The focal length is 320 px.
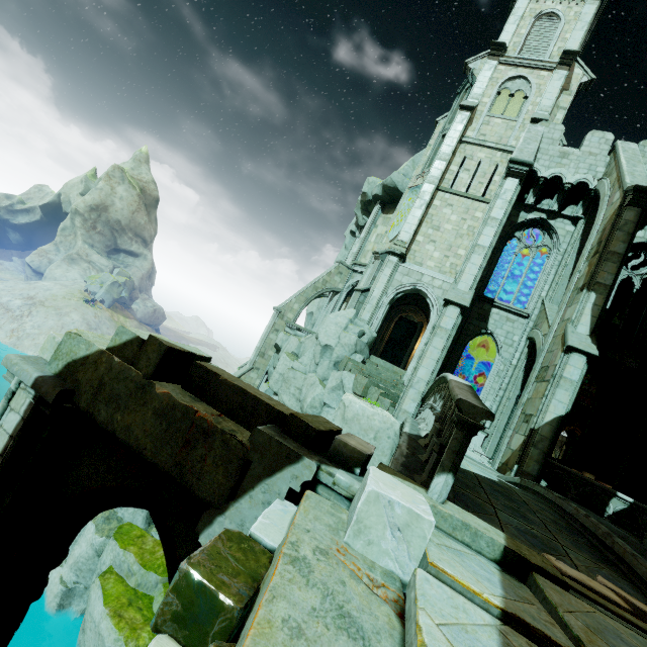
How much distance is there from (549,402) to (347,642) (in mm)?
11998

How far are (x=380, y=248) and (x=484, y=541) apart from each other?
19.5m

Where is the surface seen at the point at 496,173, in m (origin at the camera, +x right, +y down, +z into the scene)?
(10.27, -8.90, 19.17)

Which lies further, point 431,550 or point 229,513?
point 229,513

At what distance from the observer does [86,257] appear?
49.6m

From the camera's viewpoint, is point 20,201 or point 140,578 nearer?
point 140,578

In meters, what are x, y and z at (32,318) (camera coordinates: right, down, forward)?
(-33.83, -0.53, 37.66)

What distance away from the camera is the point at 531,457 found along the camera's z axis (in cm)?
1057

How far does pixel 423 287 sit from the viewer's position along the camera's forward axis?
60.5 feet

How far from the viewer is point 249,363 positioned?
24.7m

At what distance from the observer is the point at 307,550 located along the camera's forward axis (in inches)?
80.0

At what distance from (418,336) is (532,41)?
68.2 ft

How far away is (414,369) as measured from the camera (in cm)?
1223

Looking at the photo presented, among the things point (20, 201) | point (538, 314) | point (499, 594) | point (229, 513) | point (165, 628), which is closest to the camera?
point (165, 628)

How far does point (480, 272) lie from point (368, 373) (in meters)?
7.06

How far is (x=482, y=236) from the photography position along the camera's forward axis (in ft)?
42.4

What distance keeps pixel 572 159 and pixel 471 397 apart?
19.8 metres

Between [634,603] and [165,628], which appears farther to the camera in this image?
[634,603]

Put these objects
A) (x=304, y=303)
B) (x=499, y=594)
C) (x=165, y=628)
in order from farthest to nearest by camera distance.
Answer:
(x=304, y=303) → (x=499, y=594) → (x=165, y=628)

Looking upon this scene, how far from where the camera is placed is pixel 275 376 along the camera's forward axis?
20609 mm

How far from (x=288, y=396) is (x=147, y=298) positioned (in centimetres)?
4739

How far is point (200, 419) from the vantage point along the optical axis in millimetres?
3482

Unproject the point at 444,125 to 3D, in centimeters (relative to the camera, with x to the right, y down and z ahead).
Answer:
(799, -1308, 2141)
